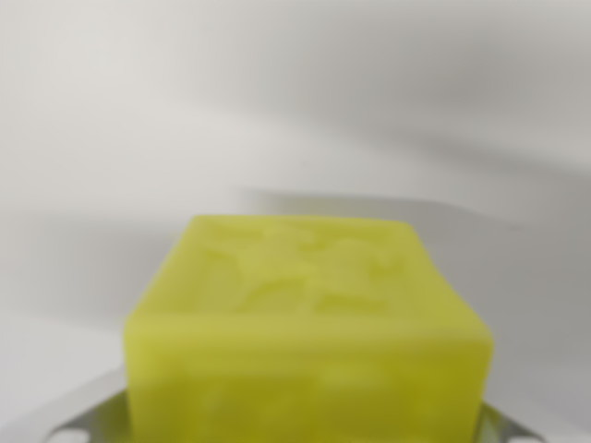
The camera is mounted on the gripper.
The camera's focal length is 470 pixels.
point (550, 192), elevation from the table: 0 centimeters.
